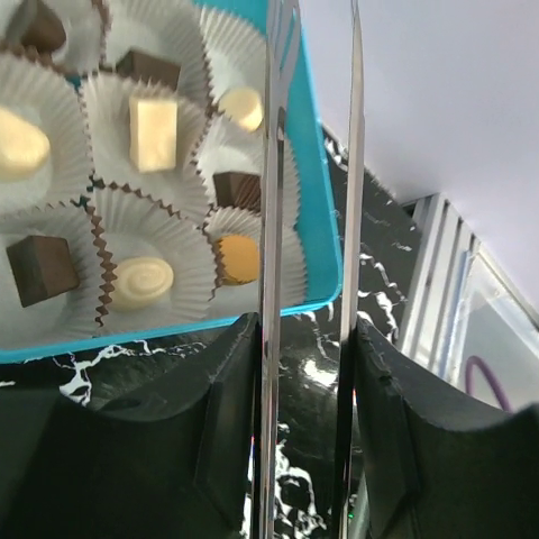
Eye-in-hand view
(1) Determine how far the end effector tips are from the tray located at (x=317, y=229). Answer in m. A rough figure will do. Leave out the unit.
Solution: 0.13
